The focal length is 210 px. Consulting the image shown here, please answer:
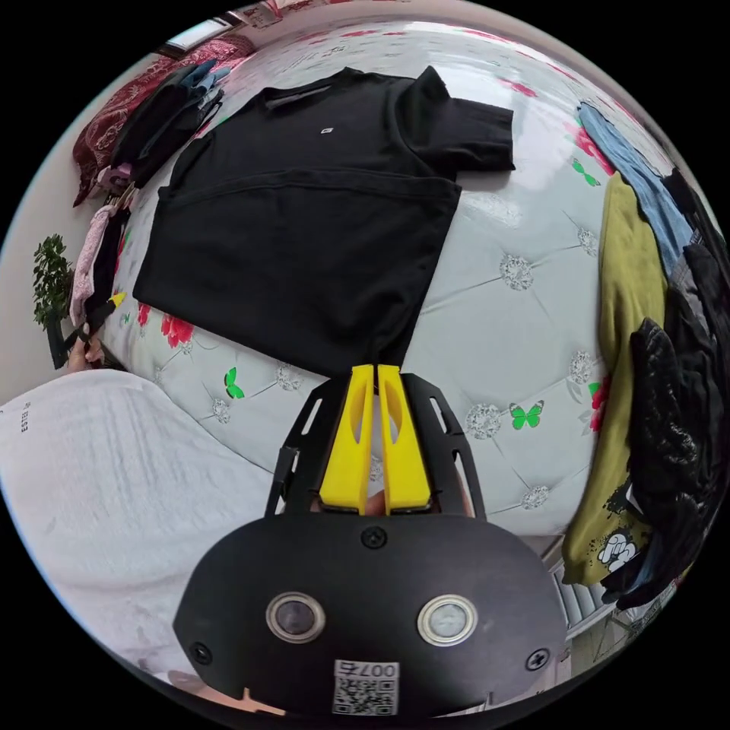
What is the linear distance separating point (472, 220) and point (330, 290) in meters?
0.150

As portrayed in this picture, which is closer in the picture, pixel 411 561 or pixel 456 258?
pixel 411 561

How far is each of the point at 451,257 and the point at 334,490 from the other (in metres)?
0.191

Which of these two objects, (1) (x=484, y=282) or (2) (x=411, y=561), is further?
(1) (x=484, y=282)

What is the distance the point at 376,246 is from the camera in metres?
0.174

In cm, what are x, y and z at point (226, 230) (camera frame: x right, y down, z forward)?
(-17.7, -17.9, 19.9)

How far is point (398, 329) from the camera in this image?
175 millimetres

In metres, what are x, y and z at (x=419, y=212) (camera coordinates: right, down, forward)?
(0.049, -0.148, 0.162)

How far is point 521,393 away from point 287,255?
263 millimetres

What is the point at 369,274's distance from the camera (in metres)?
0.179

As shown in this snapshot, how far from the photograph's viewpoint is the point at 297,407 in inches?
8.23

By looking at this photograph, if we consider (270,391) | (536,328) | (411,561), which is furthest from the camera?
(270,391)

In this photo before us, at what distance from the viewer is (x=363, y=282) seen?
18.0 cm

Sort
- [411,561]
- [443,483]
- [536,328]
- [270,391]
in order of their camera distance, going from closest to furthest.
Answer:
1. [411,561]
2. [443,483]
3. [536,328]
4. [270,391]

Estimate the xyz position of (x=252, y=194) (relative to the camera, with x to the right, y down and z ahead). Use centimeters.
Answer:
(-14.4, -22.3, 18.8)

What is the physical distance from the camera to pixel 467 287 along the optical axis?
0.538 ft

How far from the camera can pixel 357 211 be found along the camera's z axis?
0.173 metres

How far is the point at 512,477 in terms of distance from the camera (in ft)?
0.561

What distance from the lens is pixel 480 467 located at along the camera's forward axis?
0.582ft

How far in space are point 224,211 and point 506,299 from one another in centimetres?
34.6

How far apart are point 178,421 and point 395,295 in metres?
0.363

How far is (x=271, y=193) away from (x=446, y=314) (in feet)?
0.801

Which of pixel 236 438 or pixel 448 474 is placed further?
pixel 236 438
